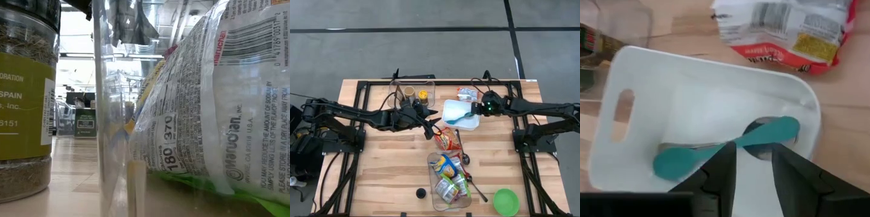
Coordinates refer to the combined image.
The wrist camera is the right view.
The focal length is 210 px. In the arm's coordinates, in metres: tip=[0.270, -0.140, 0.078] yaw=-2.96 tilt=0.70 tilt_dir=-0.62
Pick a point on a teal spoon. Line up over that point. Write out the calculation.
Teal spoon: pixel (763, 133)
Spot straight below the gripper: (798, 147)
Offset right in the image ≈ -0.022 m
Offset up in the image ≈ 0.011 m
Image right, in the arm's axes = (cos(yaw), sin(yaw)) = (cos(-2.96), sin(-2.96)) = (-0.984, -0.181)
Image up, in the arm's axes = (-sin(yaw), cos(yaw)) = (0.181, -0.984)
Move = offset right · image right + offset up · image up = -0.022 · (-0.984, -0.181) + 0.011 · (0.181, -0.984) = (0.024, -0.007) m
New position = tip + move = (0.270, -0.140) + (0.024, -0.007) = (0.294, -0.147) m
Length of the move = √(0.024² + (-0.007)²) = 0.025 m
Lined up to begin with (within 0.02 m)? 0.025 ≥ 0.02, so no
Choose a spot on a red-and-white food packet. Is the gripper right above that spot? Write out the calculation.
Red-and-white food packet: pixel (788, 29)
Spot straight below the gripper: (798, 147)
Offset right in the image ≈ 0.006 m (measured in the arm's xy plane; from this camera angle, the point appears left of the landing spot)
Offset up in the image ≈ 0.088 m
Image right, in the arm's axes = (cos(yaw), sin(yaw)) = (cos(-2.96), sin(-2.96)) = (-0.984, -0.181)
Image up, in the arm's axes = (-sin(yaw), cos(yaw)) = (0.181, -0.984)
Move = offset right · image right + offset up · image up = 0.006 · (-0.984, -0.181) + 0.088 · (0.181, -0.984) = (0.010, -0.088) m
New position = tip + move = (0.270, -0.140) + (0.010, -0.088) = (0.280, -0.228) m
Length of the move = √(0.010² + (-0.088)²) = 0.089 m
Lined up (within 0.02 m)? 0.089 ≥ 0.02, so no
